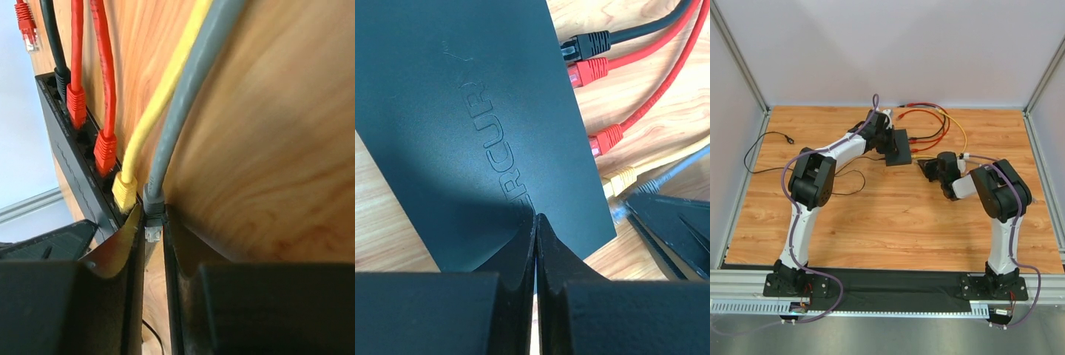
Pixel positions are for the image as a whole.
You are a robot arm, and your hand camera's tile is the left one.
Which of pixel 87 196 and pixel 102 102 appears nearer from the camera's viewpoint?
pixel 102 102

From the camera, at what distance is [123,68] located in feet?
0.435

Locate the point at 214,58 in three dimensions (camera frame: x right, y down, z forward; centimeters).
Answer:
(1.0, -3.1, 7.6)

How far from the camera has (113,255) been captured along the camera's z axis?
0.276ft

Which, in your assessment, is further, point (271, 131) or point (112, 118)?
point (112, 118)

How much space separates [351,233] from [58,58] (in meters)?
0.167

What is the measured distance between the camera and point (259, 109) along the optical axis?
7.2 cm

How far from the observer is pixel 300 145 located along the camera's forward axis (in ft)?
0.218

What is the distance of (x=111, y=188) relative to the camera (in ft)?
0.594

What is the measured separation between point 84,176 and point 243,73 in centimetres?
13.9

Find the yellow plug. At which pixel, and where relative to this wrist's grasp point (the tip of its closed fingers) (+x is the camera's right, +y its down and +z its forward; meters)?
[123,190], offset (-0.017, -0.012, 0.001)

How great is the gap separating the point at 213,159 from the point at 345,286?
67mm

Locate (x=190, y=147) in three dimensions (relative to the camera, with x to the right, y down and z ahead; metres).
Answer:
(0.005, -0.011, 0.107)

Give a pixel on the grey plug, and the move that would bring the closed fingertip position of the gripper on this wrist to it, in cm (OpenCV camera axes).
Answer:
[154,209], offset (0.0, -0.5, -1.5)

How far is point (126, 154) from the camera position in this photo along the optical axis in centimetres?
12.4

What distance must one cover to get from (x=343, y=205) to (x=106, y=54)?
110 millimetres

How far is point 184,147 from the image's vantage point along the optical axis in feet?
0.365

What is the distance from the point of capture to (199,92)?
9.1cm

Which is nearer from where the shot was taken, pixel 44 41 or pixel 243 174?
pixel 243 174
